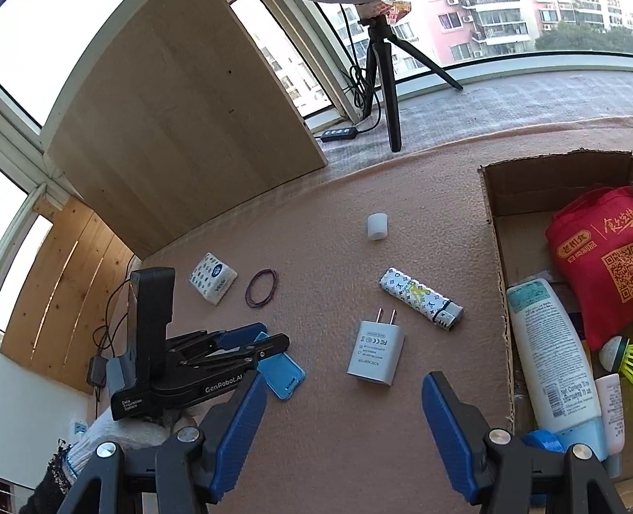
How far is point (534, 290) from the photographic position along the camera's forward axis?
17.6 centimetres

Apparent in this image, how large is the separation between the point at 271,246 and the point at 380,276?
17.6 cm

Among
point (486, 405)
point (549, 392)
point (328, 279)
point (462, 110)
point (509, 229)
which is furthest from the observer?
point (462, 110)

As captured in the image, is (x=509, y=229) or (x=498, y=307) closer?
(x=498, y=307)

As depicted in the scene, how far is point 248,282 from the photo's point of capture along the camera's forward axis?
0.396 m

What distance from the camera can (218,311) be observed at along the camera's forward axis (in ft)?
1.309

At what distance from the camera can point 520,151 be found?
28.2 centimetres

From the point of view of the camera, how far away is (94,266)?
652mm

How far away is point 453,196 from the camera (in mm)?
298

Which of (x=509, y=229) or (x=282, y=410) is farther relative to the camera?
(x=282, y=410)

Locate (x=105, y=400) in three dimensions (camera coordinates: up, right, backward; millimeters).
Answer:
(-280, -459, -468)

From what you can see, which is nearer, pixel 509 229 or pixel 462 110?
pixel 509 229

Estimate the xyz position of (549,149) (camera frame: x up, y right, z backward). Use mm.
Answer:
(141, 269, -261)

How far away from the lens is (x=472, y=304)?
225mm

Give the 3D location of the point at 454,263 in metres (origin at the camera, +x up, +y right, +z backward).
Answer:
(-0.004, 0.126, -0.255)

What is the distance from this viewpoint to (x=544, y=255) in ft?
0.667

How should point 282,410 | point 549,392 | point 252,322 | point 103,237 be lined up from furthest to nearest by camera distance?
point 103,237 > point 252,322 > point 282,410 > point 549,392

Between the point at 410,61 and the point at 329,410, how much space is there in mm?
549

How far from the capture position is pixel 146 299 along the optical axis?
0.183 m

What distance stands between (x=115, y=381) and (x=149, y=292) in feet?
0.270

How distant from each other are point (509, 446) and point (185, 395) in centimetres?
20.2

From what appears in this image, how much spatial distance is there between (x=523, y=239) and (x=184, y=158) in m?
0.516

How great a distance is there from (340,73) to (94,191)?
23.03 inches
